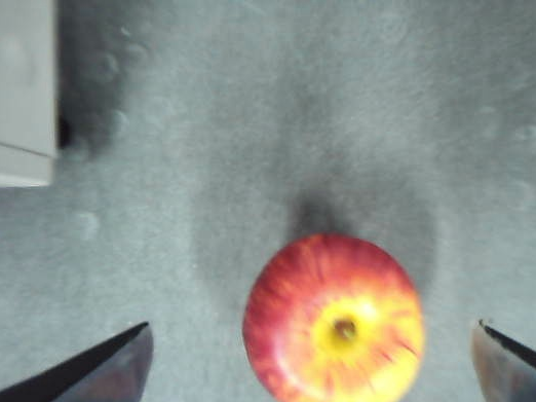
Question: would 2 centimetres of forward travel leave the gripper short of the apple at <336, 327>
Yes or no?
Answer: yes

